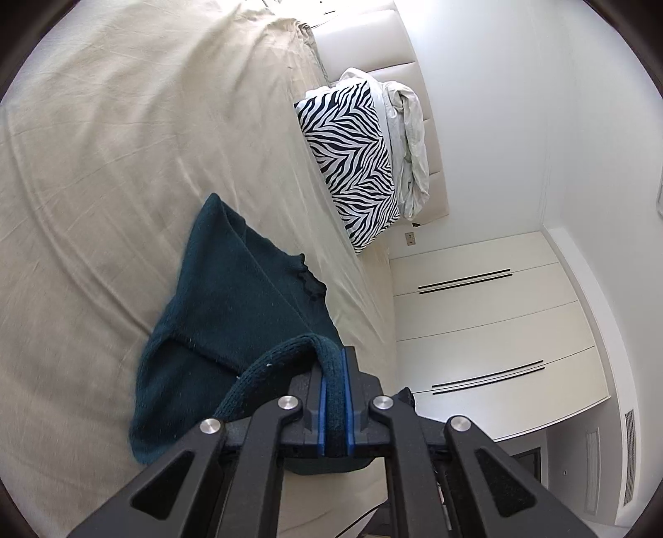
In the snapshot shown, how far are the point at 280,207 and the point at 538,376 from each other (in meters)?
2.212

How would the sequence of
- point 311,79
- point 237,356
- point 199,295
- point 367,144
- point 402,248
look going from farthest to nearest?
1. point 402,248
2. point 311,79
3. point 367,144
4. point 237,356
5. point 199,295

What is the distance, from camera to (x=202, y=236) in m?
0.228

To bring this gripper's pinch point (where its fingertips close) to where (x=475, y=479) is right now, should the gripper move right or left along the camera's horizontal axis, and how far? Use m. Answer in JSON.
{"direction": "right", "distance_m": 0.038}

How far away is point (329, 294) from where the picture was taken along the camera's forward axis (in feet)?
1.906

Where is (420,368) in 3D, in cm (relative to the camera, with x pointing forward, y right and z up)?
(197.5, 75.1, -70.3)

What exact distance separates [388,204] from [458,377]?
1.574 meters

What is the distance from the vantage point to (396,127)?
2.697 ft

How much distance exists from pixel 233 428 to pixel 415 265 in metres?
2.697

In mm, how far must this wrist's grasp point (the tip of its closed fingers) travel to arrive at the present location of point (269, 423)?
66

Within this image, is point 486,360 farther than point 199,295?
Yes

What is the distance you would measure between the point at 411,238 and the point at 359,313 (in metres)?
1.945

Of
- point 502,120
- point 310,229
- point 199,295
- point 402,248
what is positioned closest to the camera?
point 199,295

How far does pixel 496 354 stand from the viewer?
172.5cm

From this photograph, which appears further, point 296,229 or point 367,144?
point 367,144

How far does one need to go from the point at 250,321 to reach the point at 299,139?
1.676 ft

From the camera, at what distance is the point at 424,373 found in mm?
1933

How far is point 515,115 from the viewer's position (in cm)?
127.1

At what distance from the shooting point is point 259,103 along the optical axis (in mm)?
389

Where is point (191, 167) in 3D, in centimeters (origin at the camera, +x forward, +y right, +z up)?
(22.5, -15.3, 12.9)

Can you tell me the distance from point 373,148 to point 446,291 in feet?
6.149

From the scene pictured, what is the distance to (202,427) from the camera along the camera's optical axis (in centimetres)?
6.2

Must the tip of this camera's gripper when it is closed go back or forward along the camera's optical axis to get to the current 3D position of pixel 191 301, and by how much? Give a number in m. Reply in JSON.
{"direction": "forward", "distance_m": 0.077}

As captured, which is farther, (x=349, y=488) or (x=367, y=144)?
(x=367, y=144)

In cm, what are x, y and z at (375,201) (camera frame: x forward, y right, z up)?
(88.0, 15.9, 30.4)

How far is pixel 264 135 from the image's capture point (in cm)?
40.0

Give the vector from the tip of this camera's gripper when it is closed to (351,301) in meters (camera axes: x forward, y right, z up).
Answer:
(0.609, 0.059, -0.011)
